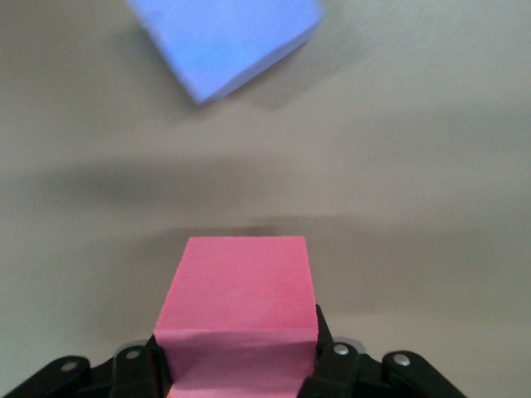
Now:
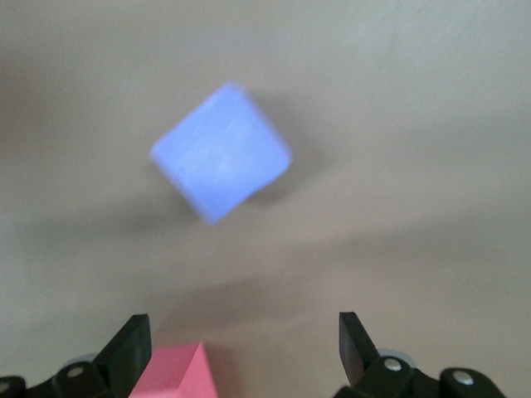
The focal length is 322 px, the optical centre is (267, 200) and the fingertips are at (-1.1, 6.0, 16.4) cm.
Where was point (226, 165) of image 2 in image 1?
[228, 9]
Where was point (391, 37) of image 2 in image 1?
out of view
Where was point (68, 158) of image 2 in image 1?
out of view
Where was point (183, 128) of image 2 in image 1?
out of view
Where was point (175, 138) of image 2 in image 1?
out of view
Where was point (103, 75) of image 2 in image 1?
out of view
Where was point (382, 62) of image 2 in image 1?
out of view
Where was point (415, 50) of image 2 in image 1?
out of view
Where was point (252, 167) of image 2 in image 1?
[267, 17]
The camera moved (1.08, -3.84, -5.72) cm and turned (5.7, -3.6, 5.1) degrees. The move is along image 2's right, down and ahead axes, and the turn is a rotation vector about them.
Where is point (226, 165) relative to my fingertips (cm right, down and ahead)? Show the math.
In image 1: (228, 9)
Lens distortion: small
Corrected for the turn = (228, 9) rotated by (-5.7, 3.6, -5.1) degrees = (235, 54)
Parallax in y = 54 − 165 = -111 px
Pixels from centre = 54 − 200 = -146 px
Depth = (focal length × move down − pixels from centre × move ahead) ÷ parallax = (322 × (-3.84) − (-146) × (-5.72)) ÷ (-111) = (-1236.48 − 835.12) ÷ (-111) = -2071.6 ÷ (-111) = 18.7 cm
Right of the camera = (x − centre x) × depth ÷ focal length = (226 − 267) × 18.7 ÷ 322 = -2.4 cm
Down from the camera = (y − centre y) × depth ÷ focal length = (165 − 200) × 18.7 ÷ 322 = -2.0 cm
From the fingertips = (right, down, depth) − fingertips = (-2.4, -2.0, 18.7) − (-1.1, 6.0, 16.4) = (-1.3, -8.0, 2.3) cm
If I closed now, would that point be between the fingertips? no
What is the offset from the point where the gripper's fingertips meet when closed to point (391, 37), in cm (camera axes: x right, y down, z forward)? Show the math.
In image 1: out of view, so can't triangulate
Depth ≈ 21.6 cm
Right of the camera = (x − centre x) × depth ÷ focal length = (391 − 267) × 21.6 ÷ 322 = 8.3 cm
Down from the camera = (y − centre y) × depth ÷ focal length = (37 − 200) × 21.6 ÷ 322 = -10.9 cm
From the fingertips = (right, down, depth) − fingertips = (8.3, -10.9, 21.6) − (-1.1, 6.0, 16.4) = (9.4, -16.9, 5.2) cm
If I closed now, would that point be between the fingertips? no
